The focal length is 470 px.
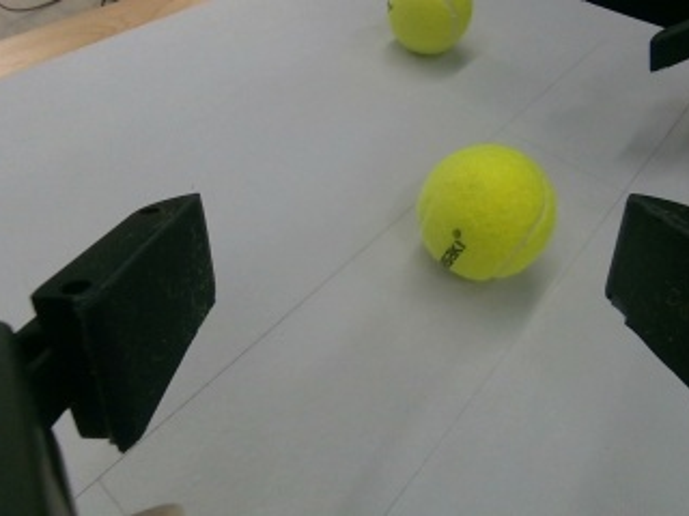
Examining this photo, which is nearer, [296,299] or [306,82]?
[296,299]

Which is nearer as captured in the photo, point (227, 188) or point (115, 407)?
point (115, 407)

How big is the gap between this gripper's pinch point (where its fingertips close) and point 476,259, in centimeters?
11.0

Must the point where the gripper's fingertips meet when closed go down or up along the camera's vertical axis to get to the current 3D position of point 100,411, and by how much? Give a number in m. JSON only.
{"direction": "down", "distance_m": 0.027}

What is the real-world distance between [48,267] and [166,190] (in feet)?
0.24

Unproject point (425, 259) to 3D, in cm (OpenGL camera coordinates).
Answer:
(4.4, -0.1, -25.1)

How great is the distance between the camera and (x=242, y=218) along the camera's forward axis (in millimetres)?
268

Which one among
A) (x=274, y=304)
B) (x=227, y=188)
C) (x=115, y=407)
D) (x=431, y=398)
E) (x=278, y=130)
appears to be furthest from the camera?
(x=278, y=130)

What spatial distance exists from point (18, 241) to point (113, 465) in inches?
5.51

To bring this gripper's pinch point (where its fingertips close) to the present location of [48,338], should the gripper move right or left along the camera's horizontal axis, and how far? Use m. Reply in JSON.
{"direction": "left", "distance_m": 0.054}

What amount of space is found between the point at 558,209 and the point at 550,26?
24.5 cm

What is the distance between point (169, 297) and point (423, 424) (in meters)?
0.14

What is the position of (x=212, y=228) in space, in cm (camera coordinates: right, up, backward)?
(-7.2, 1.6, -26.3)

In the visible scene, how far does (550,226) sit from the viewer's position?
0.679ft

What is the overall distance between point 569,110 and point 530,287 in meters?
0.17

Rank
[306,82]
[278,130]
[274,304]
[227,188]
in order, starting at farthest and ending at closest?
[306,82] → [278,130] → [227,188] → [274,304]

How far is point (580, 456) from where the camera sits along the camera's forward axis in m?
0.19

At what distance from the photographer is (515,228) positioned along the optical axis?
0.20m

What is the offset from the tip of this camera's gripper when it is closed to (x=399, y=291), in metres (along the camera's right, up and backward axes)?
(0.015, -0.022, -0.131)

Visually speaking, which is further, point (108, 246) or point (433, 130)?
point (433, 130)

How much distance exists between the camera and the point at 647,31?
0.42 m

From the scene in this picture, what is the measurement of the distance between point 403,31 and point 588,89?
15.4cm

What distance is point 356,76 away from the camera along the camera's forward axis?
1.180 feet

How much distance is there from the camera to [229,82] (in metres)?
0.35

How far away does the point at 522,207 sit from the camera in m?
0.20

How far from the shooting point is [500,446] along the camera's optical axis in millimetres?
190

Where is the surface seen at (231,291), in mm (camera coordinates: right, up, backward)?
(-56, -17, -238)
